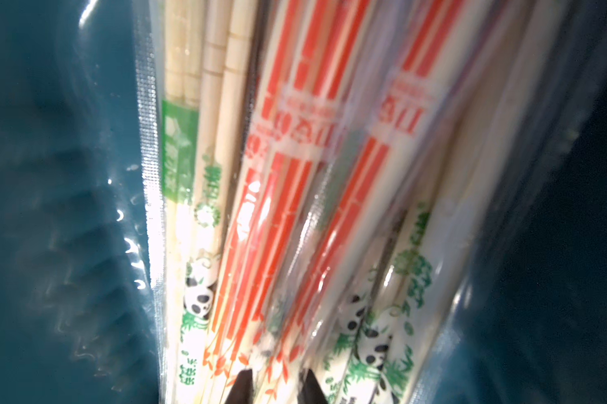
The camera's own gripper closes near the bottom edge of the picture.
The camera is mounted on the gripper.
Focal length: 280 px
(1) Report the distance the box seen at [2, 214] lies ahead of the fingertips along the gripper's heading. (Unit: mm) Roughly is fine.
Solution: 13
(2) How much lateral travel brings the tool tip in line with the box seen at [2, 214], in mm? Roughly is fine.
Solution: 80 left
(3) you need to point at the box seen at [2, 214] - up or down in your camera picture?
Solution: up
